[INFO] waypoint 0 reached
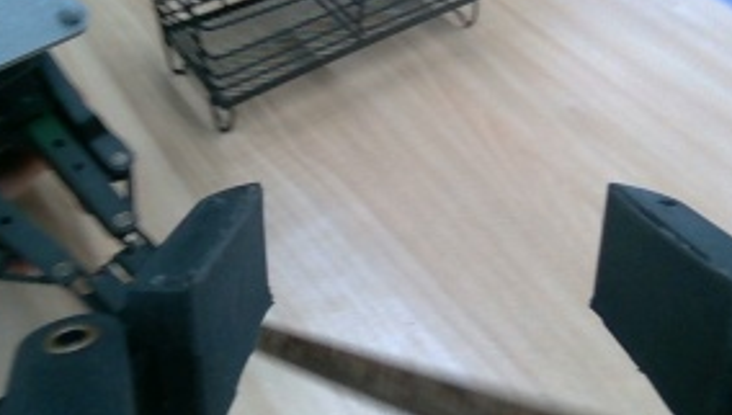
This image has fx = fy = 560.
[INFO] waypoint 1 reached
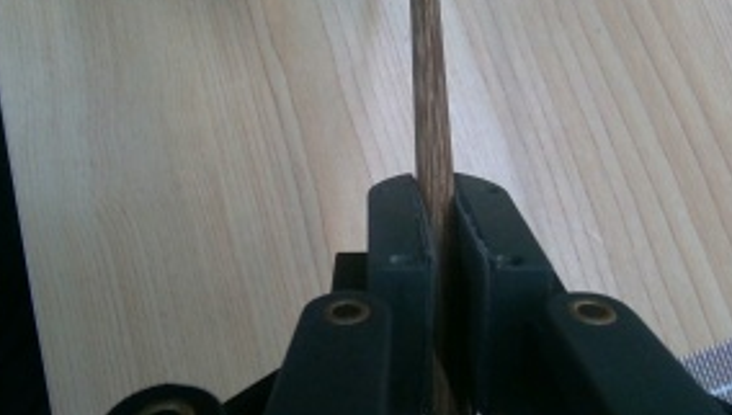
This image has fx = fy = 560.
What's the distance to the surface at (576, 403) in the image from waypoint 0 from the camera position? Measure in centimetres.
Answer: 25.2 cm
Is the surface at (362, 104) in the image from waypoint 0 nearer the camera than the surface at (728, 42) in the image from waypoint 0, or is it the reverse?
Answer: the surface at (362, 104) in the image from waypoint 0
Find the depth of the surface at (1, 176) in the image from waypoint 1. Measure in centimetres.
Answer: 19.6 cm
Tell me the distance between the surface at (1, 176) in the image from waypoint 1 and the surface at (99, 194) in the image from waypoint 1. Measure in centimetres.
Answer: 4.9 cm
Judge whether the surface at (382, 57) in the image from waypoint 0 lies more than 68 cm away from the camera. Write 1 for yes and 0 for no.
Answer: 0
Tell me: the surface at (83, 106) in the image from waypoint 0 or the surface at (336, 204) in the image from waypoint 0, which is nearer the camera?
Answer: the surface at (83, 106) in the image from waypoint 0
